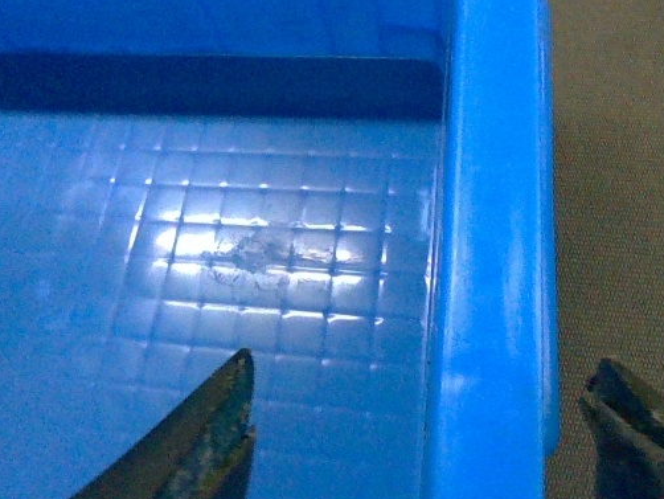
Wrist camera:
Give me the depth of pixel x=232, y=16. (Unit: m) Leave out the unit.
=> 0.279
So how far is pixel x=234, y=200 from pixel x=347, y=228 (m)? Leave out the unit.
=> 0.061
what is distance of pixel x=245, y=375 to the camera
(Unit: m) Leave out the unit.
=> 0.095
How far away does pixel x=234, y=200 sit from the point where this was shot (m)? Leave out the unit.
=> 0.278
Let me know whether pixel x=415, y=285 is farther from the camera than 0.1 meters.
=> yep
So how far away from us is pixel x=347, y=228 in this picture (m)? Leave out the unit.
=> 0.263
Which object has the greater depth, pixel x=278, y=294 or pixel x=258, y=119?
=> pixel x=258, y=119
